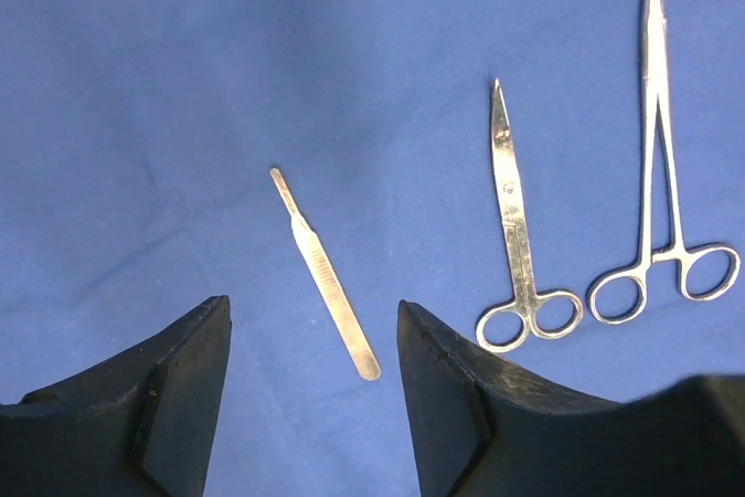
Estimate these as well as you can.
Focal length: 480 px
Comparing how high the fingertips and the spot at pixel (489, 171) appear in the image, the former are lower.
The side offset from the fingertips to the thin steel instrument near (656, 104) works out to 5.4 inches to the right.
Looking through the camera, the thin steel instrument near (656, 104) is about 7.5 inches away.
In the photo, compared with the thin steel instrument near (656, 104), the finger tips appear lower.
